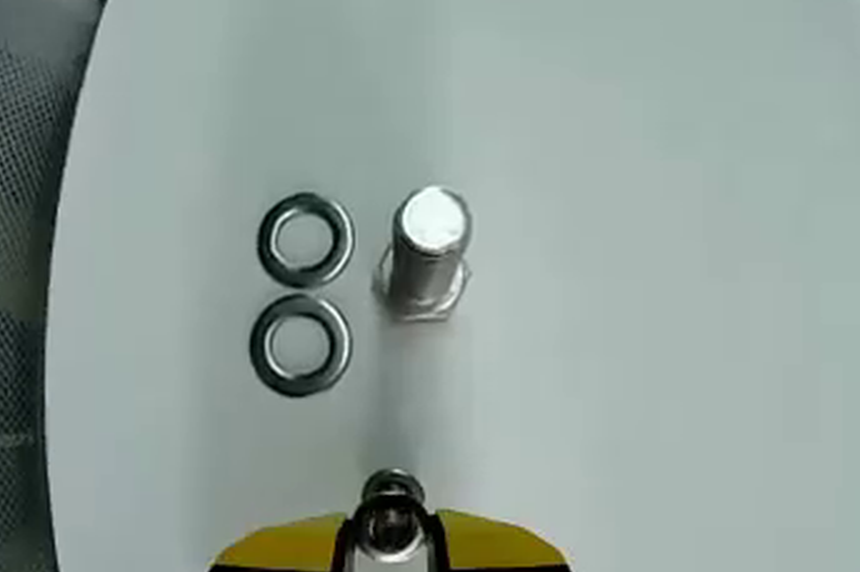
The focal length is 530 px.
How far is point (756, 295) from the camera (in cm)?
17.6
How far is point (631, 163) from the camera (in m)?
0.192
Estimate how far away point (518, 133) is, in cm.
19.7
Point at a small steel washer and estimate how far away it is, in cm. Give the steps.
Position in the image: (293, 305)
Endpoints: (300, 295), (300, 395)
Apparent size = 395 - 295 = 100 px
True size ≈ 3.5 cm
Distance = focal length · true size / apparent size = 530 · 3.5 / 100 = 18.6 cm
